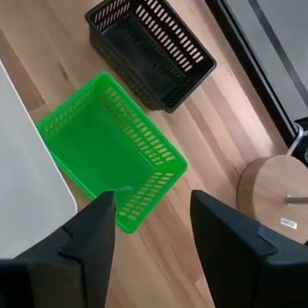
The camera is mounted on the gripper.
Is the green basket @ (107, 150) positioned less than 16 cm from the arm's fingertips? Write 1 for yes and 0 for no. 0
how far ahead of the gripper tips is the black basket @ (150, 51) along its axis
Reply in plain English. 34.1 cm from the fingertips.
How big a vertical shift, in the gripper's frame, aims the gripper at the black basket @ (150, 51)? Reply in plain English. Estimate: 5.5 cm up.
